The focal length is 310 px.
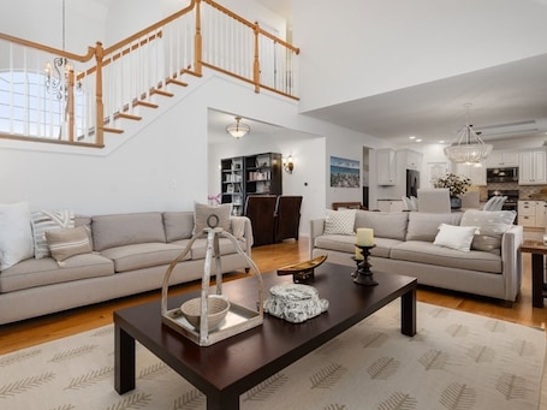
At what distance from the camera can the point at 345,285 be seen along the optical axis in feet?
6.73

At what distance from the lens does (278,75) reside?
6087 millimetres

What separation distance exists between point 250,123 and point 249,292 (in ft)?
14.7

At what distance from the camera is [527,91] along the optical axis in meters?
4.89

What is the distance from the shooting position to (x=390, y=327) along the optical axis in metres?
2.35

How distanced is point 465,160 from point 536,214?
392 cm

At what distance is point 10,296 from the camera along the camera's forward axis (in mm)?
2126

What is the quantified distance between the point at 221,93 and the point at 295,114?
1774 mm

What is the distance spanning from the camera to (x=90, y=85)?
17.5 ft

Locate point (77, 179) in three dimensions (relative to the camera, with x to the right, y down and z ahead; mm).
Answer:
(-2163, -281, 3271)

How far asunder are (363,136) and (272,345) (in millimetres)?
7527

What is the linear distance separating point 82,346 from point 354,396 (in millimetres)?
1692

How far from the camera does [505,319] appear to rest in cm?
262

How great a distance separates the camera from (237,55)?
214 inches

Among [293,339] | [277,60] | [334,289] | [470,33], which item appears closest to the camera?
[293,339]

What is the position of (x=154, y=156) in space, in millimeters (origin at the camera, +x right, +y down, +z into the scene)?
(-1560, -630, 3929)

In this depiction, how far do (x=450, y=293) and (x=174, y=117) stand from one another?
384 cm

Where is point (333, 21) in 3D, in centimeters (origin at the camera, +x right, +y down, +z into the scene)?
(102, -319, 538)

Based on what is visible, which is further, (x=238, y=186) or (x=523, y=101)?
(x=238, y=186)

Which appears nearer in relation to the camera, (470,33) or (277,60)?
(470,33)

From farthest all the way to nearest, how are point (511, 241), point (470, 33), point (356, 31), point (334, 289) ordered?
point (356, 31), point (470, 33), point (511, 241), point (334, 289)

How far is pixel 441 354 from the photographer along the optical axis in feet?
6.58

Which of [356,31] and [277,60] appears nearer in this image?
[356,31]
